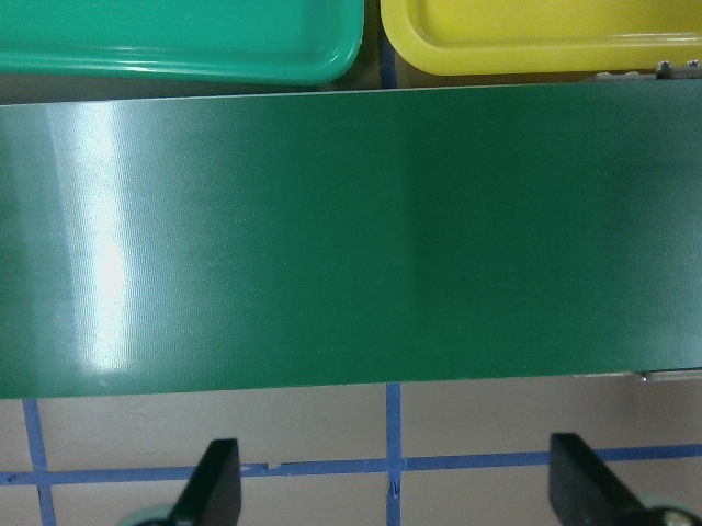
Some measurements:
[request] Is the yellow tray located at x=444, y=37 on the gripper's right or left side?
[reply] Right
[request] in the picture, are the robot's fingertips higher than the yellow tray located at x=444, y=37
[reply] No
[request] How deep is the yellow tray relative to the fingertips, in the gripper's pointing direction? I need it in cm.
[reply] 16.4 centimeters
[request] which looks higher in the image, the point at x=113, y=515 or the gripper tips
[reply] The gripper tips
